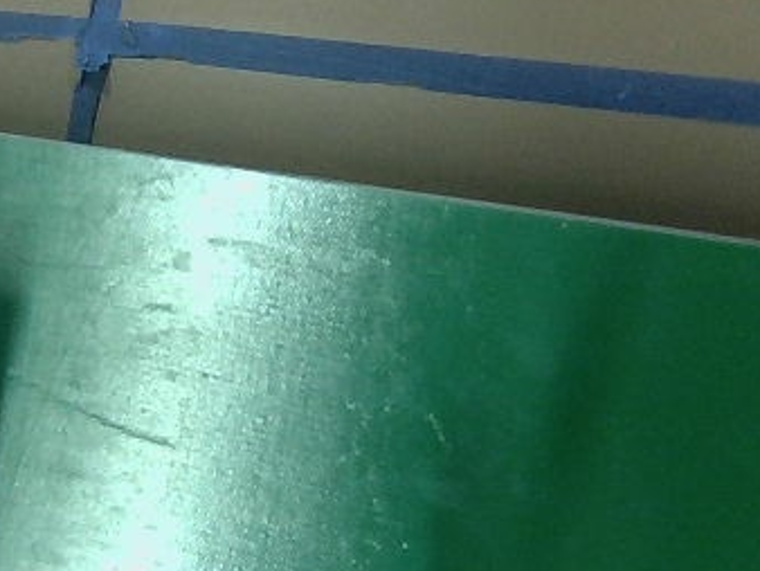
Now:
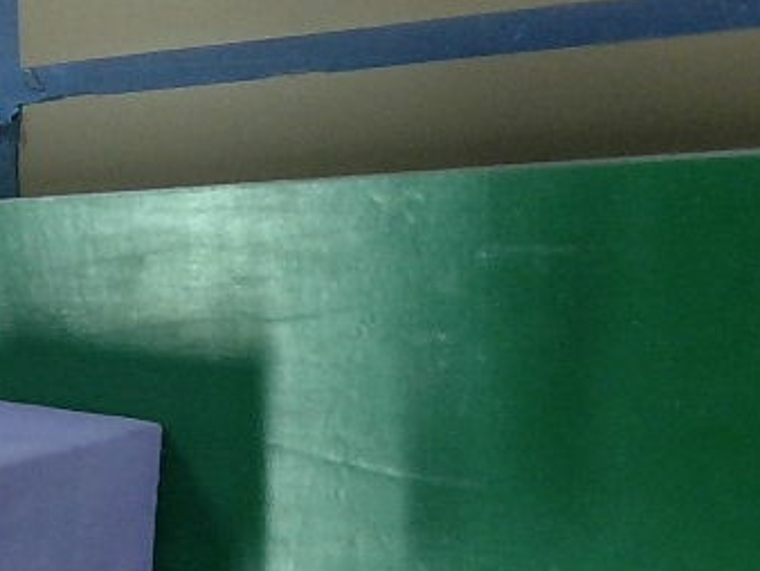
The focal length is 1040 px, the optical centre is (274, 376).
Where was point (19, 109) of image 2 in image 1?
[108, 59]
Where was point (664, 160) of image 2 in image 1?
out of view
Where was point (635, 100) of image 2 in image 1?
[722, 181]
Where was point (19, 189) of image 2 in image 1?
[91, 139]
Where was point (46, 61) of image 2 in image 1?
[146, 19]
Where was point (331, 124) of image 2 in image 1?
[418, 142]
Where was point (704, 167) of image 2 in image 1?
out of view
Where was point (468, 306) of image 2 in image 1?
[539, 349]
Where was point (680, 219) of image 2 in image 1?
out of view
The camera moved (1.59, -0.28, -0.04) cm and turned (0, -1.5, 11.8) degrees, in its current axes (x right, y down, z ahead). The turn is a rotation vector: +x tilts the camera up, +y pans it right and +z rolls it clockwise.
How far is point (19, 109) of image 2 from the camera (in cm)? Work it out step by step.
Same point in image 1: (108, 59)
Lens distortion: small
Without the rotation = (108, 59) rotated by (0, 1.5, -11.8) degrees = (75, 98)
Shift in x = 75 - 19 = 56 px
Pixels from centre = 75 - 274 = -199 px
Depth = (focal length · move right - pixels from centre · move ahead) / shift = (1040 · 1.59 - (-199) · (-0.04)) / 56 = (1653.6 - 7.96) / 56 = 1645.64 / 56 = 29.4 cm
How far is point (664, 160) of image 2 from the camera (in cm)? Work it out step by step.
Same point in image 1: out of view, so can't triangulate
Depth by eye ≈ 17.4 cm
